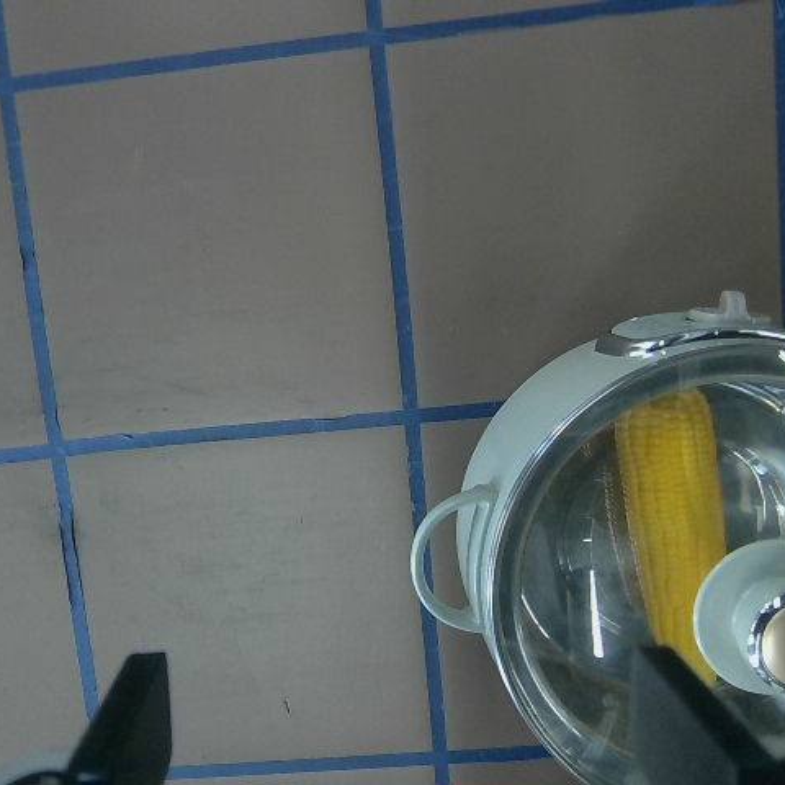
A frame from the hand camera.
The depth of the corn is 15.4 inches.
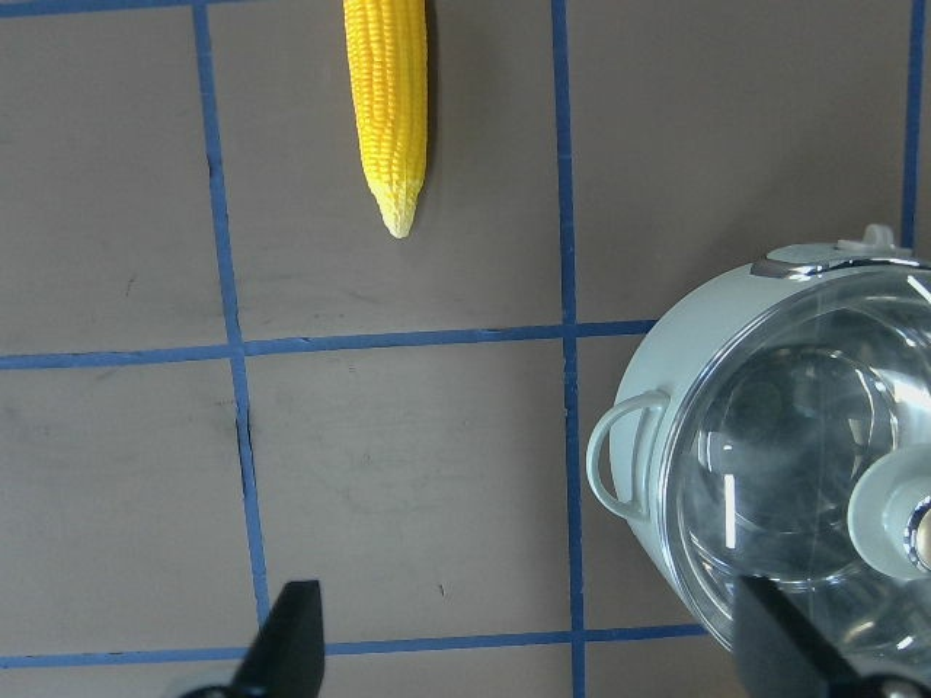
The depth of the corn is 16.5 inches.
